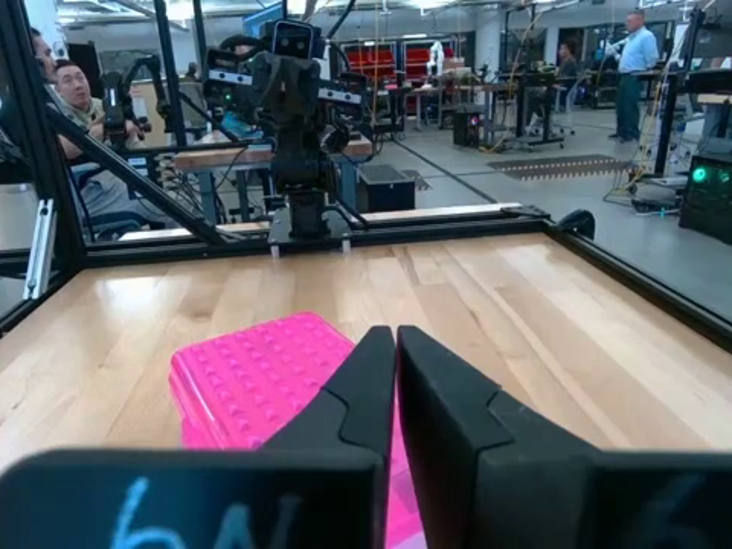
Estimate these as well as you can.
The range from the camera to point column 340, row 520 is 1.4 inches.
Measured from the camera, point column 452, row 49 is 185.9 inches away.
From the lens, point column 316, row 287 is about 24.7 inches away.
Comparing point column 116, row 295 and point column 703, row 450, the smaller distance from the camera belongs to point column 703, row 450.
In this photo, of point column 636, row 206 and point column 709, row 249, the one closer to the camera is point column 709, row 249.
